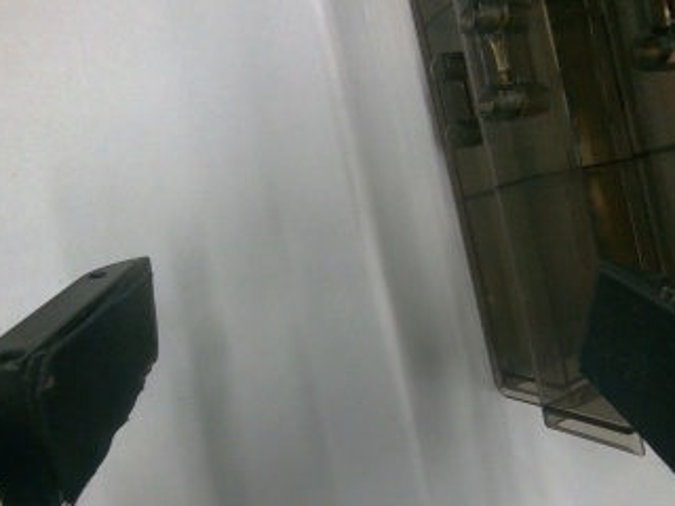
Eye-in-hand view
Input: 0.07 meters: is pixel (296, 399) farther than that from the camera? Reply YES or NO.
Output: YES
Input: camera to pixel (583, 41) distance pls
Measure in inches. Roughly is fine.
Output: 5 inches, roughly.
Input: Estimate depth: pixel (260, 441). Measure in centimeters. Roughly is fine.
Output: Approximately 15 centimeters.
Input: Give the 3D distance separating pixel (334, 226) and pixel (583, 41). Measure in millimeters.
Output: I'd say 94 millimeters.
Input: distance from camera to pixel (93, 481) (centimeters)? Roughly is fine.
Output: Around 13 centimeters.
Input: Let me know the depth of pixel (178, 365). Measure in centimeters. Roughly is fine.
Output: 14 centimeters.
